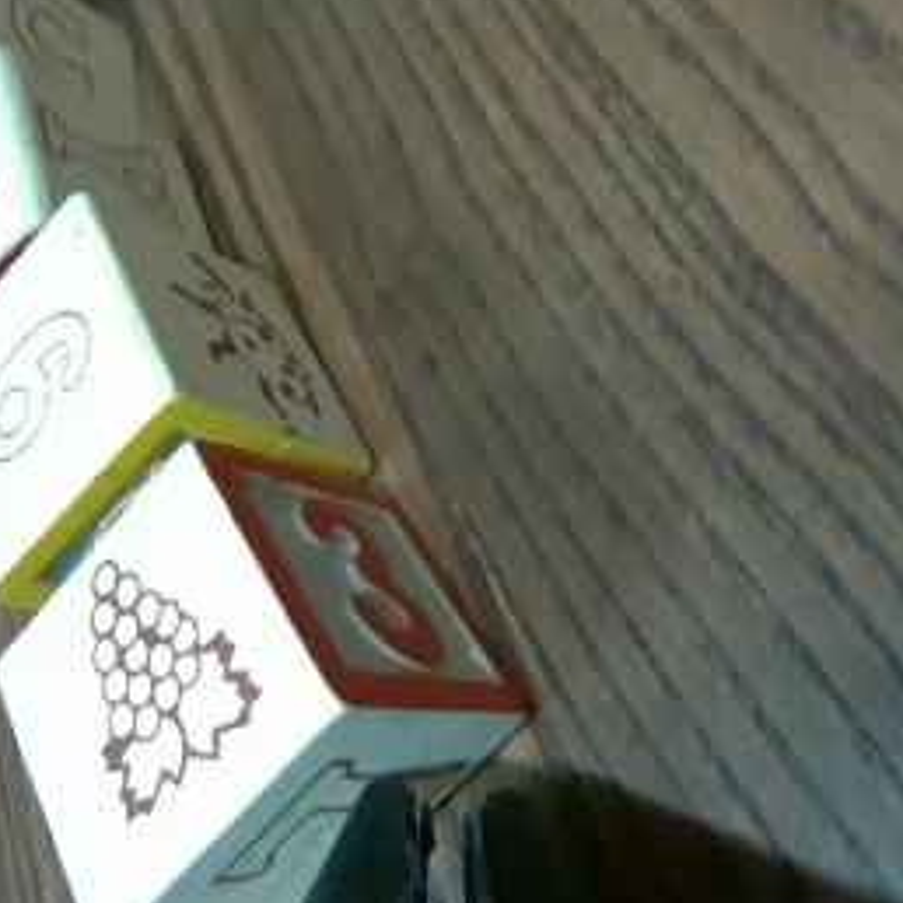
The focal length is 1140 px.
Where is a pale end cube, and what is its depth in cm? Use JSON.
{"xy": [257, 663], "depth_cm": 8.7}
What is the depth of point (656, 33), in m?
0.119
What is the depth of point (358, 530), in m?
0.110
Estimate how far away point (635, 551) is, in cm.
10.5
